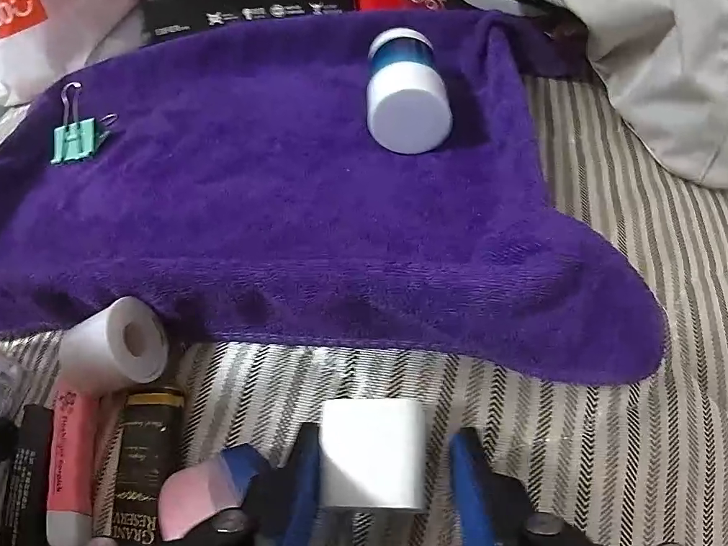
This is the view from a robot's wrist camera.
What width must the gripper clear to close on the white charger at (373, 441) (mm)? 25 mm.
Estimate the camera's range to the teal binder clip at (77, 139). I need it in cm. 21.6 cm.
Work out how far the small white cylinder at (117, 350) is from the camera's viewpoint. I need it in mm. 119 mm.
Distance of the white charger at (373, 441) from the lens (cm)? 10.6 cm.
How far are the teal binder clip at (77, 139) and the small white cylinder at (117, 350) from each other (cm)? 19.9 cm.
